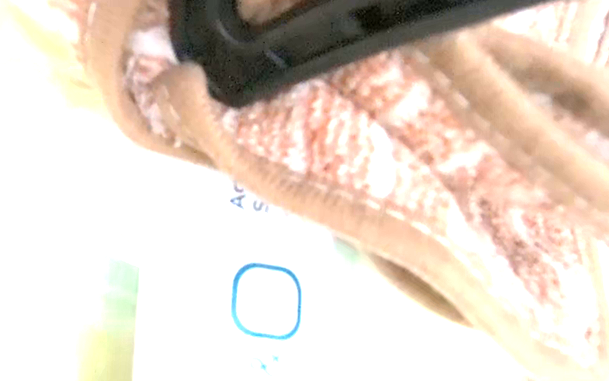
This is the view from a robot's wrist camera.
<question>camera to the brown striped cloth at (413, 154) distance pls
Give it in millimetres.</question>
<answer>It's roughly 84 millimetres from the lens.</answer>
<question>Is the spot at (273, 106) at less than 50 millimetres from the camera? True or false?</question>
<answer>False</answer>
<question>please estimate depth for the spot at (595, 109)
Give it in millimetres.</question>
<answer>Roughly 84 millimetres from the viewpoint.</answer>
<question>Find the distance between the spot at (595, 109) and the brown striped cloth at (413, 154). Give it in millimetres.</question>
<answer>Roughly 26 millimetres in a straight line.</answer>
